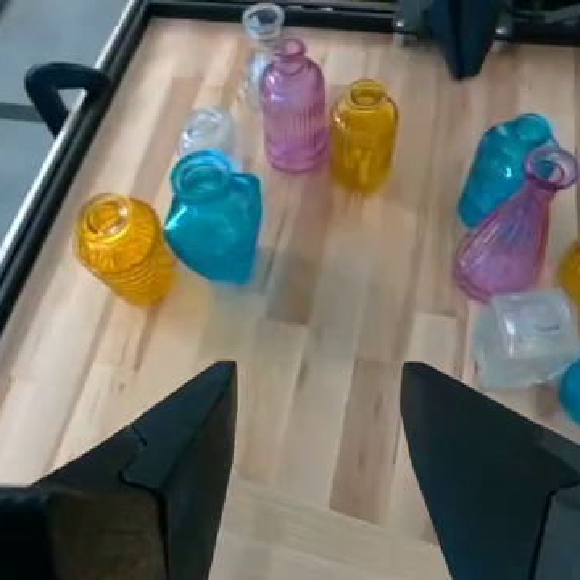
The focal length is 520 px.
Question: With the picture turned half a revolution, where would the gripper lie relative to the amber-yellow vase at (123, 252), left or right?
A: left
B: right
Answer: A

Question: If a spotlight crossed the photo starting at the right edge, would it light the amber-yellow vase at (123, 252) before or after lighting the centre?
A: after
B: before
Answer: A

